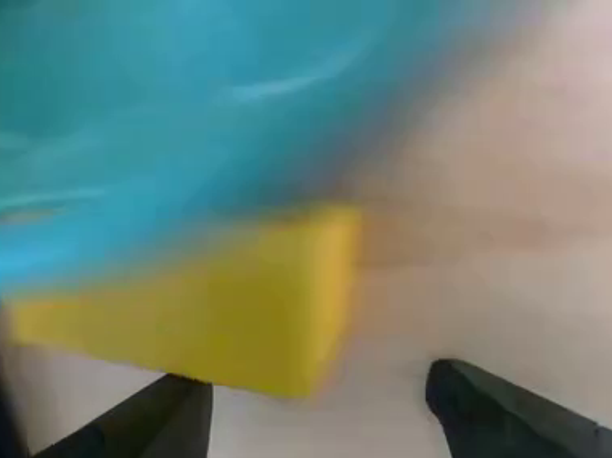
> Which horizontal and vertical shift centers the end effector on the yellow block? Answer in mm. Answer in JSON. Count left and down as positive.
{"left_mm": 20, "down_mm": -21}
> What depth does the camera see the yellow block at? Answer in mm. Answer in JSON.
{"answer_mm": 88}
